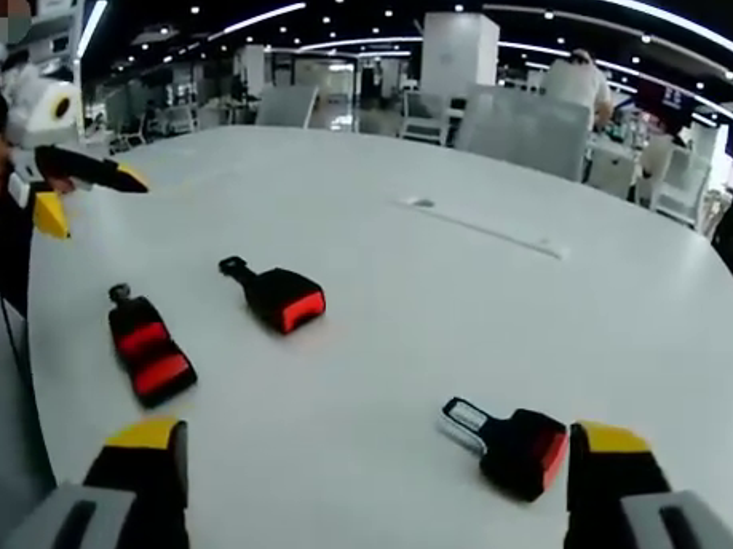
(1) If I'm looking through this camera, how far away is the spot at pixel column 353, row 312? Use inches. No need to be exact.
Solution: 12 in
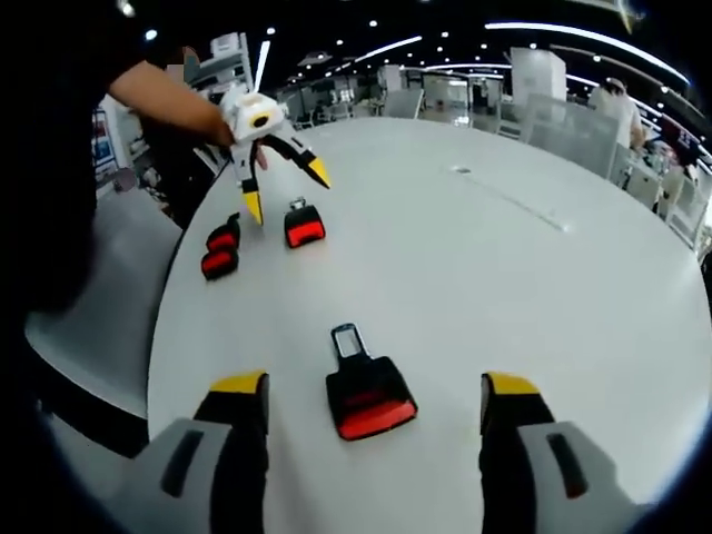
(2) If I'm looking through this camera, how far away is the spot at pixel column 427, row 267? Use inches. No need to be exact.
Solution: 9 in
